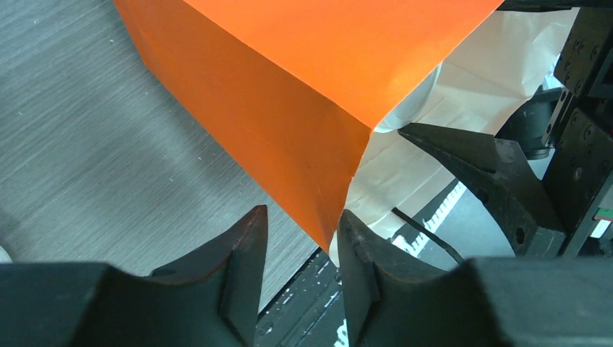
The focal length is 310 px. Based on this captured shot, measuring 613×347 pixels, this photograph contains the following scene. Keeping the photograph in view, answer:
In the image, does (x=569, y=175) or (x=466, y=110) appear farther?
(x=466, y=110)

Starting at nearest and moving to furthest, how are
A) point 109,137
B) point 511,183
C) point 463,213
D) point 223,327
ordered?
point 223,327 < point 511,183 < point 109,137 < point 463,213

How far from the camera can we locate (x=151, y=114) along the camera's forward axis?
30.0 cm

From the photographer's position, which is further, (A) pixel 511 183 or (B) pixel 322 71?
(A) pixel 511 183

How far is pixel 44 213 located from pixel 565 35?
1.437ft

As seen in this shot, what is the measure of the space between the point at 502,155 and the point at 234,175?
0.248 meters

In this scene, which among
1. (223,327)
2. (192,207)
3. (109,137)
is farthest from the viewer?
(192,207)

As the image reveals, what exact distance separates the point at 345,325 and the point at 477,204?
11.87 inches

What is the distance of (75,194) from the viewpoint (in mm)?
275

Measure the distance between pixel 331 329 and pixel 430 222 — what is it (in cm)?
21.3

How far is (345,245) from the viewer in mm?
110

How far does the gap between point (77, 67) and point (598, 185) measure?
1.187 ft

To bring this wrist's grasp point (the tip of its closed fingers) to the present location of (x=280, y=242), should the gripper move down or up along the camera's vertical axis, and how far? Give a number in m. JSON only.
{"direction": "down", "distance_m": 0.060}

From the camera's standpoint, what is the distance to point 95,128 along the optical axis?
0.917 feet

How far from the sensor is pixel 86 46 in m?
0.274

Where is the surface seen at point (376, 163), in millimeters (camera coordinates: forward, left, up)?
(232, -52, 9)

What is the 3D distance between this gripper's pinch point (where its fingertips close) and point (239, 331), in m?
0.071

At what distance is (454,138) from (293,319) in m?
0.286

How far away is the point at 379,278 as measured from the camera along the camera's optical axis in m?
0.068

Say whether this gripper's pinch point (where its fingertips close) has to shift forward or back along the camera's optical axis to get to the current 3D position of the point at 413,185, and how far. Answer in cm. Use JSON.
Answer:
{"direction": "forward", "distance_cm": 7.6}

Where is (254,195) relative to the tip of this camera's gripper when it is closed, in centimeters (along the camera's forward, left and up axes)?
(19.9, 5.6, -0.4)

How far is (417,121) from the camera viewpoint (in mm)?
243

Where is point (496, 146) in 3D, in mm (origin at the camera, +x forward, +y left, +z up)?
(192, -118, 18)

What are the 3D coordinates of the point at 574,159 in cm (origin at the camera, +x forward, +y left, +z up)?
(13.5, -11.7, 0.7)

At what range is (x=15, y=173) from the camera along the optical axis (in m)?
0.256

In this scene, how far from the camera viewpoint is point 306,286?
0.381 meters
